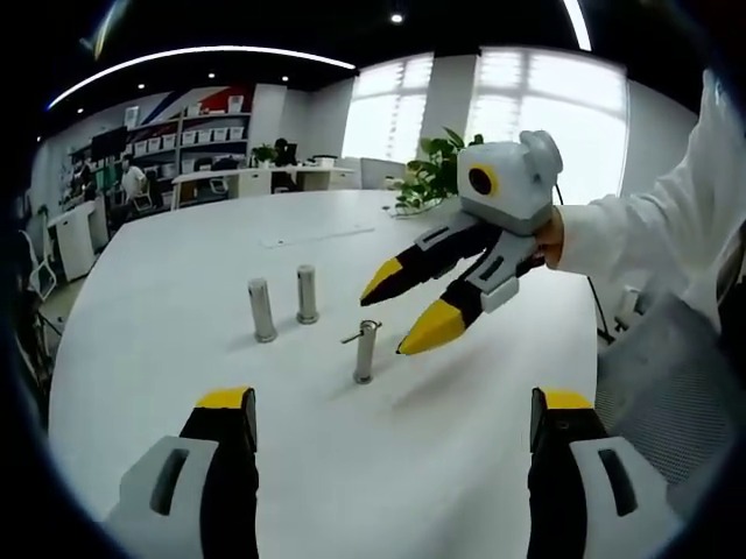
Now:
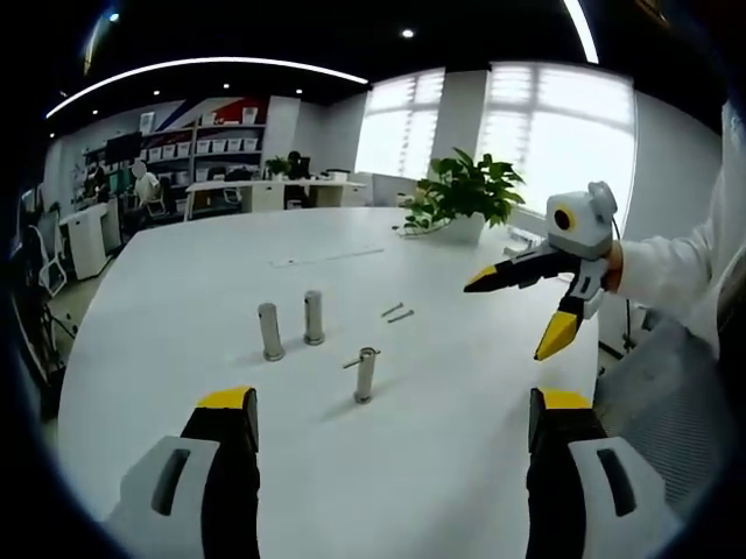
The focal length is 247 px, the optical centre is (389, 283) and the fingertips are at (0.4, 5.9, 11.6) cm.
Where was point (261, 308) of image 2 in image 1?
[249, 284]
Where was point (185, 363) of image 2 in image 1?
[176, 351]
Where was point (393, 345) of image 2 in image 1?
[392, 320]
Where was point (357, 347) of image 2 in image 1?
[356, 321]
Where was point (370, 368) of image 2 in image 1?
[370, 344]
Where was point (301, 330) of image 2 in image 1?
[294, 308]
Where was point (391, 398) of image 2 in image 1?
[393, 376]
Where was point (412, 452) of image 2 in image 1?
[419, 433]
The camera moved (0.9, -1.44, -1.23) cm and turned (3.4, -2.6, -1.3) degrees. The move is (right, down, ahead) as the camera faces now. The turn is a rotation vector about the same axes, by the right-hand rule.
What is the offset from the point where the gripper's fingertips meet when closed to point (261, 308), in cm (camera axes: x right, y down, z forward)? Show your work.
In image 1: (249, 284)
Lens distortion: too large to triangulate
Estimated depth ≈ 22.6 cm
Right of the camera ≈ -13.0 cm
Down from the camera ≈ 2.5 cm
Offset = (right, down, depth) - fingertips = (-13.0, 2.5, 22.6) - (0.4, 5.9, 11.6) = (-13.4, -3.4, 11.0) cm
Between the fingers? no
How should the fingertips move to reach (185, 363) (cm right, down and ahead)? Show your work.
In image 1: (176, 351)
Lens distortion: too large to triangulate
Estimated depth ≈ 19.9 cm
Right of the camera ≈ -23.3 cm
Down from the camera ≈ 9.2 cm
Offset = (right, down, depth) - fingertips = (-23.3, 9.2, 19.9) - (0.4, 5.9, 11.6) = (-23.7, 3.3, 8.3) cm
Between the fingers? no
